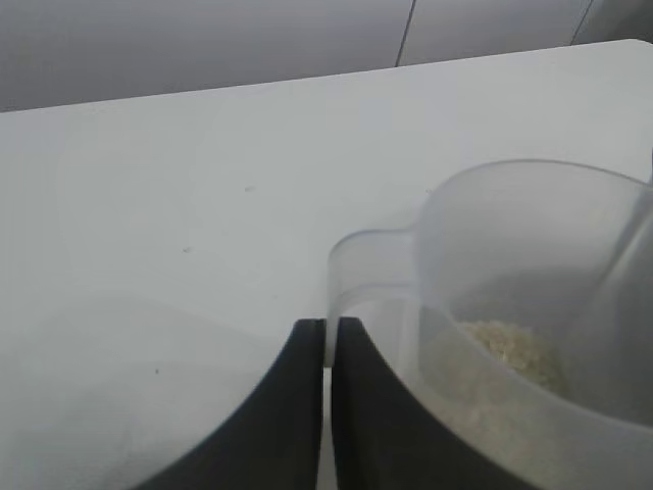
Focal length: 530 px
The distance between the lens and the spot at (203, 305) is 224 mm.
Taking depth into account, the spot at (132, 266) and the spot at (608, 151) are 365 mm apart.
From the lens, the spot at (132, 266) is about 232 mm away.
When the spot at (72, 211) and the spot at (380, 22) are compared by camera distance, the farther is the spot at (380, 22).
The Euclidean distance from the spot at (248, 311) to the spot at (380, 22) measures 392 mm.
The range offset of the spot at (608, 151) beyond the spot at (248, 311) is 192 mm.
